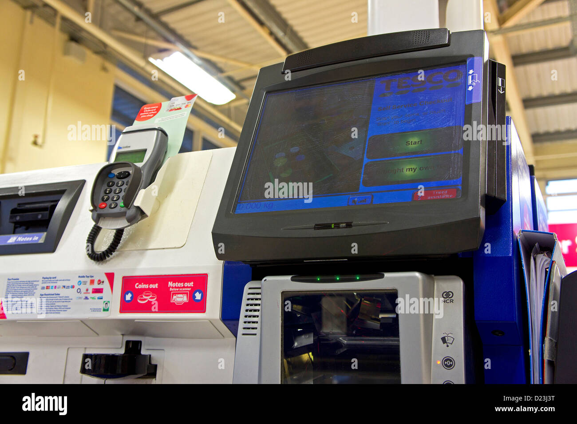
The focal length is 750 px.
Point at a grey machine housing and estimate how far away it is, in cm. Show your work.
Position in the image: (411, 326)
Opposite edges: (239, 326), (463, 326)
Span in pixels = 463 − 239 = 224 px
True span ≈ 29.1 cm
Distance from the camera = focal length × true span ÷ span in pixels = 750 × 29.1 ÷ 224 = 97.4 cm
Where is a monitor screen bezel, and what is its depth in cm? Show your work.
Position in the image: (371, 219)
Opposite edges: (215, 247), (487, 117)
Span in pixels = √((487 − 215)² + (247 − 117)²) = 301 px
True span ≈ 41.1 cm
Distance from the camera = focal length × true span ÷ span in pixels = 750 × 41.1 ÷ 301 = 102.4 cm
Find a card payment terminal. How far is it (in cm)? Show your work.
Position in the image: (124, 184)
Opposite edges: (92, 259), (150, 126)
Span in pixels = √((150 − 92)² + (259 − 126)²) = 145 px
True span ≈ 24.8 cm
Distance from the camera = focal length × true span ÷ span in pixels = 750 × 24.8 ÷ 145 = 128.3 cm
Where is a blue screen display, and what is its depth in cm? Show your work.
Position in the image: (361, 142)
Opposite edges: (242, 177), (479, 99)
Span in pixels = √((479 − 242)² + (177 − 99)²) = 250 px
True span ≈ 36.0 cm
Distance from the camera = focal length × true span ÷ span in pixels = 750 × 36.0 ÷ 250 = 108.0 cm
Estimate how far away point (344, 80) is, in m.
1.158
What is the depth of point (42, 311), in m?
1.293
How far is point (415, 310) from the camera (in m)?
0.957
